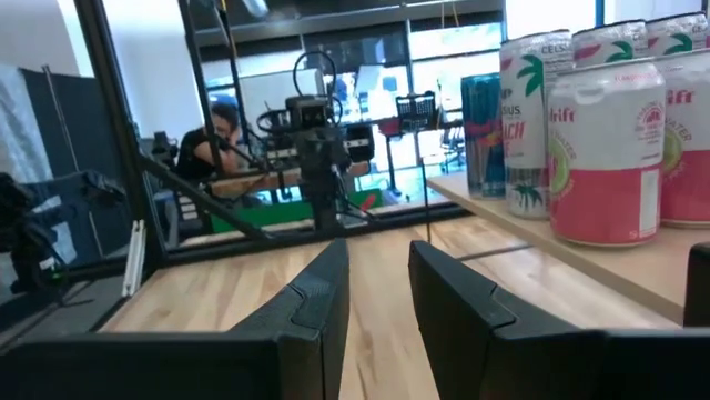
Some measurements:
Q: The spot at pixel [186, 156] to the spot at pixel [686, 181], how far (cm)? Just the number.
A: 212.9
Q: Tell me the depth offset from the spot at pixel [575, 129] to the spot at pixel [334, 29]. Use cm. Just the number.
A: 397.5
Q: Say how much deeper the spot at pixel [186, 156] sits than the spot at pixel [18, 212]. Use cm. Just the number.
A: 136.9
Q: Is the camera more than 50 centimeters away from the spot at pixel [596, 122]? Yes or no?
A: No
Q: How far into the scene is the spot at pixel [686, 181], counting from the camera (cm)? Just the number.
A: 24.2
